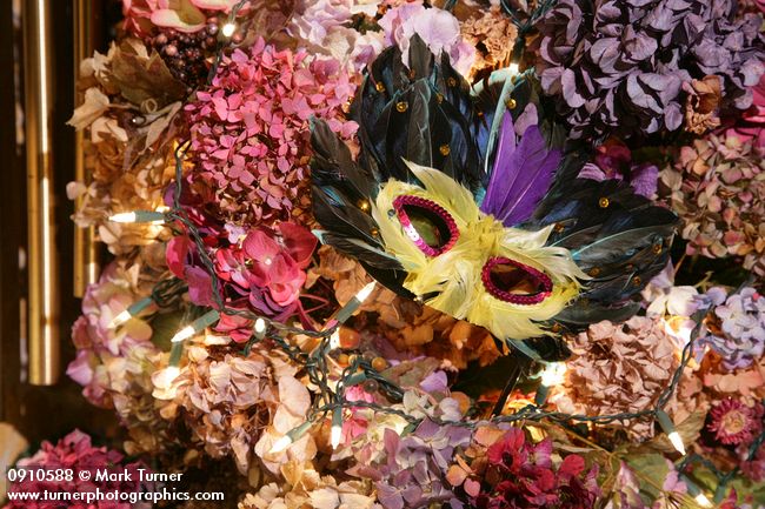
If you measured the longest edge of the feather mask near (478, 205) and of the pink hydrangea flower near (264, 131), which would be greater? -> The feather mask.
